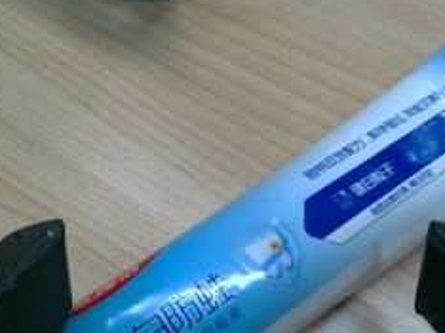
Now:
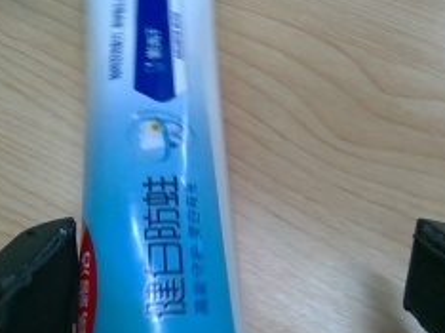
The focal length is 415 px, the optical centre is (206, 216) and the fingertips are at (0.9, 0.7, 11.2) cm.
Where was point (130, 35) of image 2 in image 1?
[358, 159]
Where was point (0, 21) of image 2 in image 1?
[161, 94]
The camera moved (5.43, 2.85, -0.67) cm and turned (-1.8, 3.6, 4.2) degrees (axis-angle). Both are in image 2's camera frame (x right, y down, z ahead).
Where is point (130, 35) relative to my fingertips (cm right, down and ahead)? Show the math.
Match in image 1: (358, 159)
Lens distortion: small
Without the rotation = (358, 159) rotated by (1.8, -3.6, -4.2) degrees = (325, 137)
Shift in x = 325 − 130 = 195 px
Pixels from centre = 325 − 206 = 119 px
Depth = (focal length × move right − pixels from centre × move ahead) / shift = (415 × 5.43 − 119 × (-0.67)) / 195 = (2253.45 − (-79.73)) / 195 = 2333.18 / 195 = 12.0 cm
Right of the camera = (x − centre x) × depth / focal length = (130 − 206) × 12.0 / 415 = -2.2 cm
Down from the camera = (y − centre y) × depth / focal length = (35 − 216) × 12.0 / 415 = -5.2 cm
From the fingertips = (right, down, depth) − fingertips = (-2.2, -5.2, 12.0) − (0.9, 0.7, 11.2) = (-3.1, -5.9, 0.8) cm
Between the fingers? no
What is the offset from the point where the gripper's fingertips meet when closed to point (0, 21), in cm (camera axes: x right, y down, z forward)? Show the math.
Match in image 1: (161, 94)
Lens distortion: small
Without the rotation = (161, 94) rotated by (1.8, -3.6, -4.2) degrees = (124, 83)
Shift in x = 124 − 0 = 124 px
Pixels from centre = 124 − 206 = -82 px
Depth = (focal length × move right − pixels from centre × move ahead) / shift = (415 × 5.43 − (-82) × (-0.67)) / 124 = (2253.45 − 54.94) / 124 = 2198.51 / 124 = 17.7 cm
Right of the camera = (x − centre x) × depth / focal length = (0 − 206) × 17.7 / 415 = -8.8 cm
Down from the camera = (y − centre y) × depth / focal length = (21 − 216) × 17.7 / 415 = -8.3 cm
From the fingertips = (right, down, depth) − fingertips = (-8.8, -8.3, 17.7) − (0.9, 0.7, 11.2) = (-9.7, -9.0, 6.5) cm
Between the fingers? no
